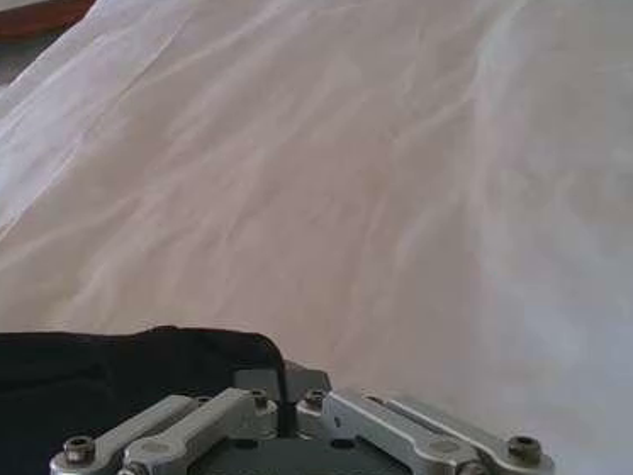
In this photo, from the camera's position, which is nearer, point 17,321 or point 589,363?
point 589,363

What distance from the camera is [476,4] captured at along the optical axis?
722 mm

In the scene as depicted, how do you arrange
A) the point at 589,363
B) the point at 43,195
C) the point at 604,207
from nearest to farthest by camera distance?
the point at 589,363 < the point at 604,207 < the point at 43,195

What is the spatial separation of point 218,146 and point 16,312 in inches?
9.14

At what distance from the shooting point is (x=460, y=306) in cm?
39.0

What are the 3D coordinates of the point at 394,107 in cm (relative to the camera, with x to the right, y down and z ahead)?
(6.6, -11.2, 58.2)

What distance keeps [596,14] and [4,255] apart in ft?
1.818

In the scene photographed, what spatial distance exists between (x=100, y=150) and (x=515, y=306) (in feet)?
1.396

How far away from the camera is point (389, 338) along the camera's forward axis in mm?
381

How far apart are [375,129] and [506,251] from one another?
188 millimetres

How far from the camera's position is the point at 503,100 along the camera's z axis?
1.781 feet

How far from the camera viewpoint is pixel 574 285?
382mm

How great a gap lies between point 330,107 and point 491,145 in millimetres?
166

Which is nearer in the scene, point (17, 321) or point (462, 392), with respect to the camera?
point (462, 392)

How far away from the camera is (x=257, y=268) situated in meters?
0.449

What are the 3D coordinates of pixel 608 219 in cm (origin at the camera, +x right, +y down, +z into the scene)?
(17.2, -1.1, 41.4)

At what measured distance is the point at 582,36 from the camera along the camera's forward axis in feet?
1.931

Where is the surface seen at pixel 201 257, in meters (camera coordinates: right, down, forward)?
(-0.083, 0.014, 0.473)

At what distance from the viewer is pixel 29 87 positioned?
0.877 m

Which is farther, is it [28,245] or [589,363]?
[28,245]

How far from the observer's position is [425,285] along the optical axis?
1.334 feet

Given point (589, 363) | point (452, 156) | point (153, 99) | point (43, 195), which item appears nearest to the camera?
point (589, 363)

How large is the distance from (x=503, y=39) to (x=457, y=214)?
0.257m
